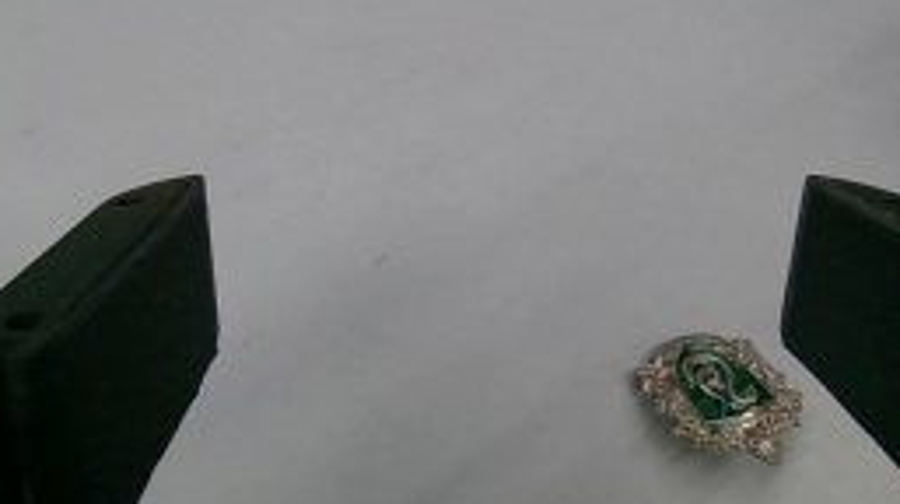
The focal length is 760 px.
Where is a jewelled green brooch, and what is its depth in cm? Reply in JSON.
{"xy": [712, 386], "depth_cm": 18.0}
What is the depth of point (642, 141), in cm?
23.0
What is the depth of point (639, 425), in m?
0.180
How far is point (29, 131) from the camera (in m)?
0.217
